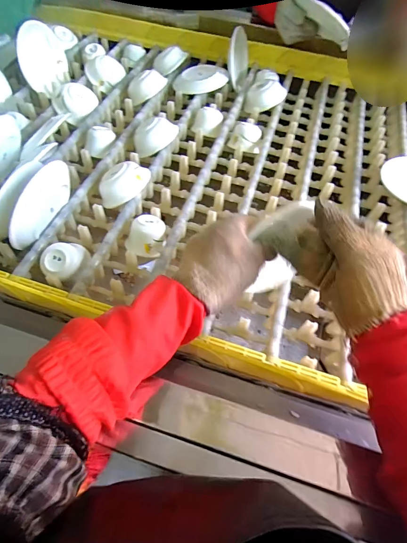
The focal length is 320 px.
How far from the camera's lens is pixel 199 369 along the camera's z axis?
425 millimetres

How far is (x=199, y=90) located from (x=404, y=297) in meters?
0.751

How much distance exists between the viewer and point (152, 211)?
1.922 feet

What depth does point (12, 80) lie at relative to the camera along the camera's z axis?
835 millimetres

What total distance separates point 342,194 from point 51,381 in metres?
0.666

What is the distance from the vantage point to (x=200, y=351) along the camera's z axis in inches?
16.13

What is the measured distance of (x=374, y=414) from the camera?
305 millimetres

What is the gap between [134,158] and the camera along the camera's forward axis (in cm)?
67.7

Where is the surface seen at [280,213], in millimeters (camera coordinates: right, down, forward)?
(91, -68, 369)

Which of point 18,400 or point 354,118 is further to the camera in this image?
point 354,118

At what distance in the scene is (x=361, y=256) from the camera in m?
0.307

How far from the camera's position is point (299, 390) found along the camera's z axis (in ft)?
1.320

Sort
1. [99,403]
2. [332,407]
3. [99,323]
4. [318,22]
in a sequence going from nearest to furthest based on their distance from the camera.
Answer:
[99,403]
[99,323]
[332,407]
[318,22]

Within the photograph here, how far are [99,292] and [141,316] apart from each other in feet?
0.798

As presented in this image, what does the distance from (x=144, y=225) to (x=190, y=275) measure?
0.785ft

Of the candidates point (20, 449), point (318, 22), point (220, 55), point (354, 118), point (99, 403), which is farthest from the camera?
point (220, 55)

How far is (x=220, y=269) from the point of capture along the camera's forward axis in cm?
34.4

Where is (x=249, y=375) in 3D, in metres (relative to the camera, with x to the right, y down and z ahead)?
(0.061, 0.138, 0.418)

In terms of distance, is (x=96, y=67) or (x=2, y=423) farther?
(x=96, y=67)

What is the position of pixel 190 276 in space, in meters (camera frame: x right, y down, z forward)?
(-0.015, 0.006, 0.345)

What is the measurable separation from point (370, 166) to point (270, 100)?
29.5cm

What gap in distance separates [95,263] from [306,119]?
0.673 metres
